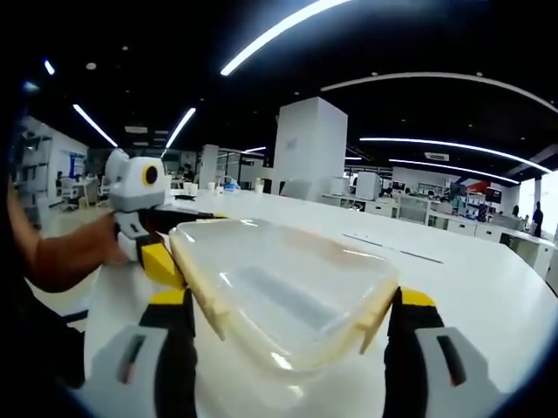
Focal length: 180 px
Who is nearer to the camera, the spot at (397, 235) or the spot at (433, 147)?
the spot at (397, 235)
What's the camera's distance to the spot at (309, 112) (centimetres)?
304 cm
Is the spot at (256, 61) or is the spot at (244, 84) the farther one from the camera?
the spot at (244, 84)
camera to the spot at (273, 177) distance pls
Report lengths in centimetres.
376 cm
